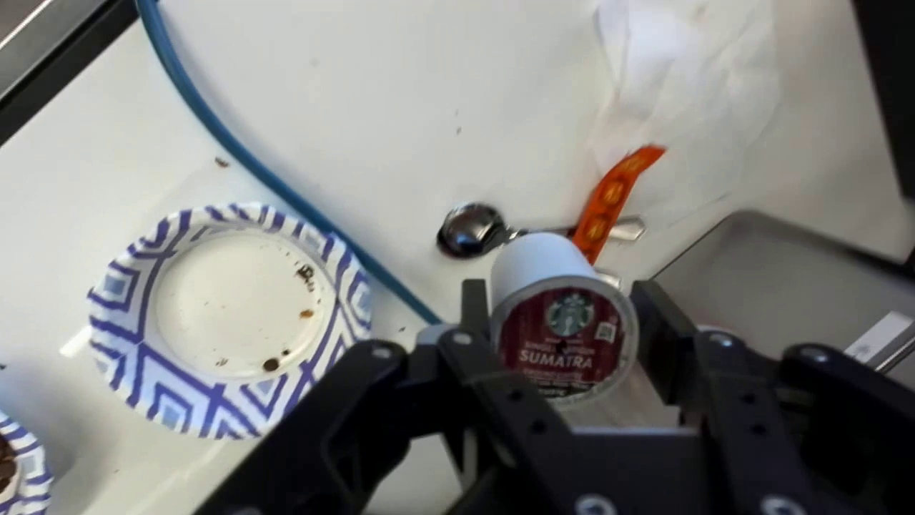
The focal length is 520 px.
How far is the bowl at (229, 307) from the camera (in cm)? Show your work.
True size ≈ 14.7 cm
Edges: (128, 404), (315, 228)
Apparent size = √((315 - 128)² + (404 - 228)²) = 257 px
Depth = focal length · true size / apparent size = 520 · 14.7 / 257 = 29.7 cm
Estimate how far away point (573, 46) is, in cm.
33.5
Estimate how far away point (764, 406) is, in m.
0.093
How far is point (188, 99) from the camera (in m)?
0.270
